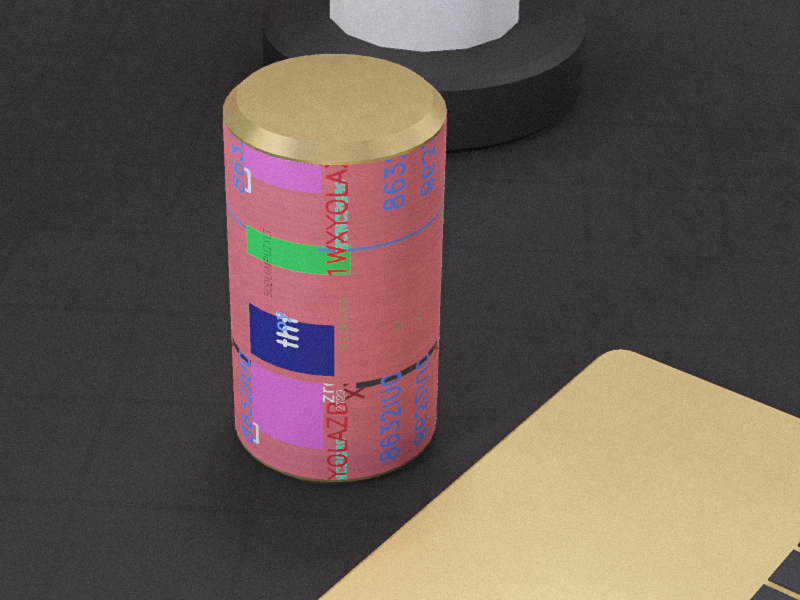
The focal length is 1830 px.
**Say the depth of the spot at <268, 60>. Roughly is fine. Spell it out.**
seventy-nine centimetres

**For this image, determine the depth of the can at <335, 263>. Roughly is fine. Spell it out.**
fifty-three centimetres

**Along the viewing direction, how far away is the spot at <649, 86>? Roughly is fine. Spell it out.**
eighty-two centimetres

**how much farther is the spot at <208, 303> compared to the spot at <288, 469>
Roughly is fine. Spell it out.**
nine centimetres

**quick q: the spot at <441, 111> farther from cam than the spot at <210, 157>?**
nope

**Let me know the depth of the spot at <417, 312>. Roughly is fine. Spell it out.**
fifty-five centimetres

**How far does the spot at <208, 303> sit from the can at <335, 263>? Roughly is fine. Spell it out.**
fifteen centimetres

